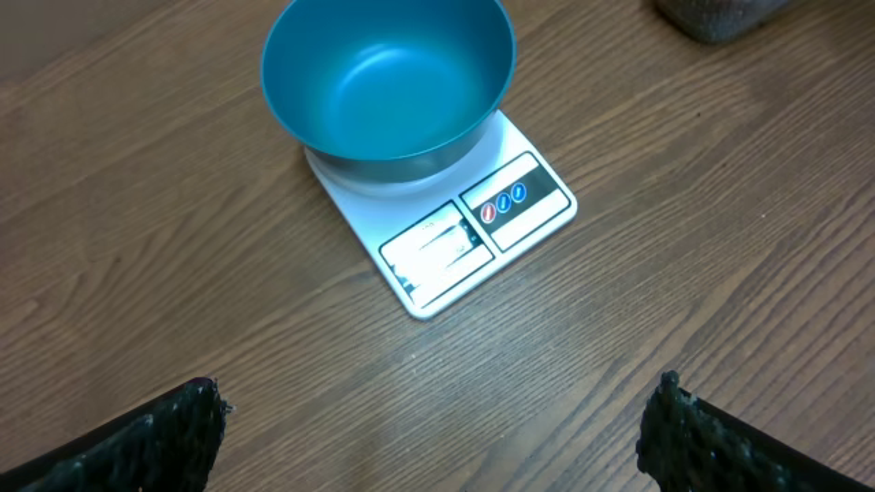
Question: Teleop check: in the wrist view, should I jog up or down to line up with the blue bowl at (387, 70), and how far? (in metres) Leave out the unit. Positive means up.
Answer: 0.04

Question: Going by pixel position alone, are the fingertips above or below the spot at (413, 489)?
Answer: above

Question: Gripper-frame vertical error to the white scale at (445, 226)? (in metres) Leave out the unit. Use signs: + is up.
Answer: -0.06

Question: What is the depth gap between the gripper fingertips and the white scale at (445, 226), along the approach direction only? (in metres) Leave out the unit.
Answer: 0.23

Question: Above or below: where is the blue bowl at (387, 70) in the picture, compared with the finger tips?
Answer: above

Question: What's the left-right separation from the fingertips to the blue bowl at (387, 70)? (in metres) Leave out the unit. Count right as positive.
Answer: -0.04

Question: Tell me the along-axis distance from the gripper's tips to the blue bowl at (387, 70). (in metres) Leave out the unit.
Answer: 0.31

